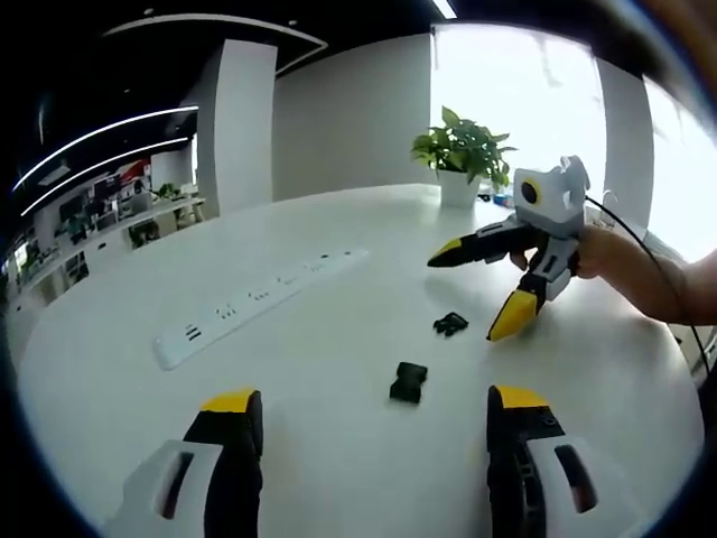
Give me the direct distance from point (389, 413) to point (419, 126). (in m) 2.413 m
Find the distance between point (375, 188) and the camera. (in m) 1.059 m
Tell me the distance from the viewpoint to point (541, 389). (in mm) 126 mm
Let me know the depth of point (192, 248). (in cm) 37.4 cm
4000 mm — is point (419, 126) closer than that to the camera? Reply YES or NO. YES
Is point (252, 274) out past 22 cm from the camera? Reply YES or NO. YES
